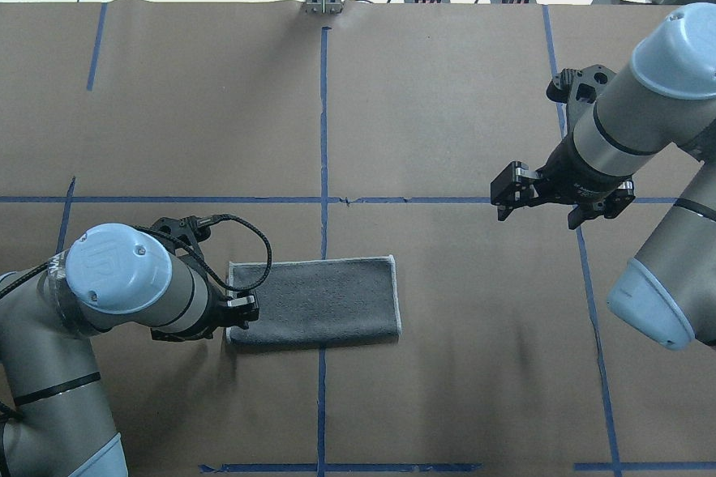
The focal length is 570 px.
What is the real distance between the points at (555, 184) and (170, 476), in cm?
60.0
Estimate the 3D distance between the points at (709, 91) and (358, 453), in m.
0.56
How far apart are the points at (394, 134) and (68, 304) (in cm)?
61.1
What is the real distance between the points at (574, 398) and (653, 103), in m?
0.47
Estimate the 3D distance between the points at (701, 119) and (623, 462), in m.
0.50
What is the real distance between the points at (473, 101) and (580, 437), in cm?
56.3
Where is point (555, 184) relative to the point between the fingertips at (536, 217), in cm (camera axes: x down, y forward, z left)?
-2.5, -11.8, 2.2
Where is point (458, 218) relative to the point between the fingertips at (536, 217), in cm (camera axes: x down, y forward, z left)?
-1.4, 16.8, 6.3
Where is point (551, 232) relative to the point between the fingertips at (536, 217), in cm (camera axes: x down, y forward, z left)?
0.8, 16.3, -8.1
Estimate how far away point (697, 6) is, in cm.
42.6
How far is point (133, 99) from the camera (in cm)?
96.3
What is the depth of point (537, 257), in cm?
86.5
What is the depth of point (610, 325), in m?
0.83
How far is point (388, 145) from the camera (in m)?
0.93
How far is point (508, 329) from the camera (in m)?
0.83
